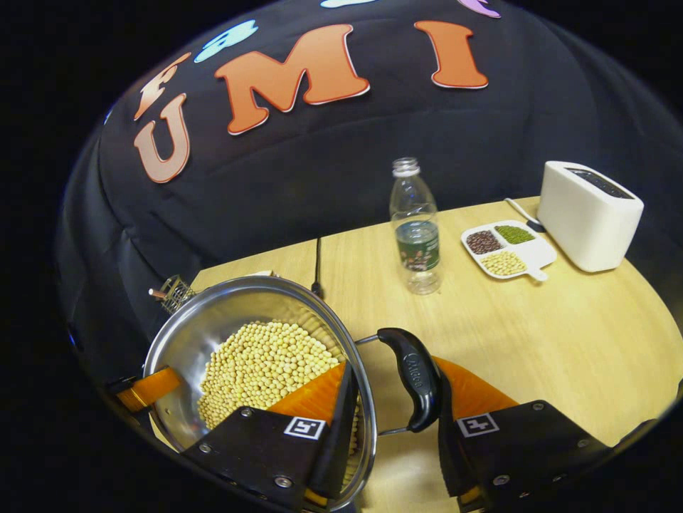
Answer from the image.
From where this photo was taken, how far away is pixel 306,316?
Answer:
approx. 19.5 cm
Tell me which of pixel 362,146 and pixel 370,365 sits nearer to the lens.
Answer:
pixel 370,365
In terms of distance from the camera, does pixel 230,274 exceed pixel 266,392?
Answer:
yes
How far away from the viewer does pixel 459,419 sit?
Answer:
approx. 5.5 cm
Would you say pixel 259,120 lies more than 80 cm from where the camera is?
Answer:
no
